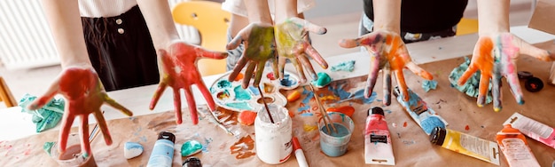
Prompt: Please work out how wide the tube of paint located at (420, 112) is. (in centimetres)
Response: 4.3 cm

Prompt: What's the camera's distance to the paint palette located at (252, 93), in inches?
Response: 55.2 in

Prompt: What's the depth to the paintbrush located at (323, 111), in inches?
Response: 48.9 in

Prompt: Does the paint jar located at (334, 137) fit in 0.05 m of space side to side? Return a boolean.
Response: false

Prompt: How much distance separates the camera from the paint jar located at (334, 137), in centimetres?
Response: 119.9 cm

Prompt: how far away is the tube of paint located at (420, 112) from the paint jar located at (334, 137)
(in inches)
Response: 9.4 in

